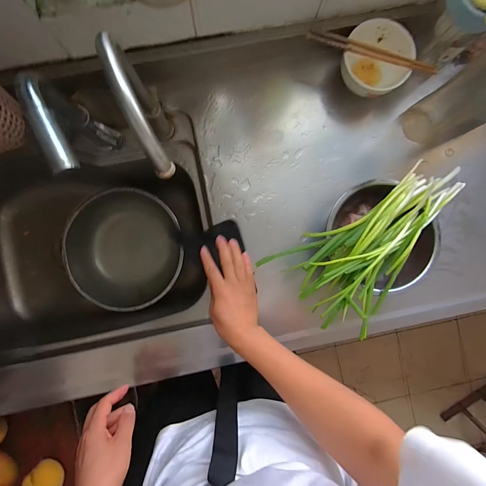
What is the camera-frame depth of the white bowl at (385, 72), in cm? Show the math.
Opposite edges: (377, 18), (377, 96)
Actual size across the view ≈ 13.6 cm
Size in pixels = 96 - 18 = 78 px
Focal length ≈ 280 px
Distance = focal length * actual size / size in pixels = 280 * 13.6 / 78 = 48.8 cm
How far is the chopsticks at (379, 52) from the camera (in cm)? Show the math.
Opposite edges: (307, 32), (435, 73)
Actual size across the view ≈ 21.8 cm
Size in pixels = sqrt((435 - 307)^2 + (73 - 32)^2) = 134 px
Distance = focal length * actual size / size in pixels = 280 * 21.8 / 134 = 45.6 cm
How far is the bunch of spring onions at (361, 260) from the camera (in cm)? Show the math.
Opposite edges: (301, 289), (465, 186)
Actual size across the view ≈ 30.1 cm
Size in pixels = sqrt((465 - 301)^2 + (289 - 186)^2) = 194 px
Distance = focal length * actual size / size in pixels = 280 * 30.1 / 194 = 43.4 cm
